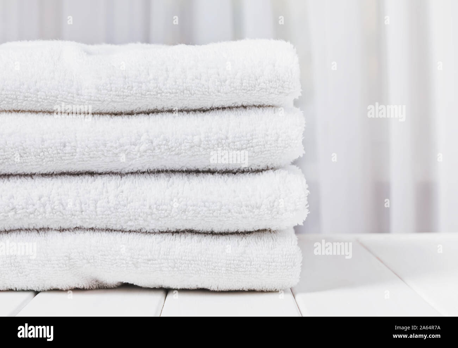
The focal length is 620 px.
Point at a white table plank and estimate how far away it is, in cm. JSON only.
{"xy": [97, 303], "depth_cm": 44.5}
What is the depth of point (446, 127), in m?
0.634
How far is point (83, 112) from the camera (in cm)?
45.3
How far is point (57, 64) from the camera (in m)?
0.454
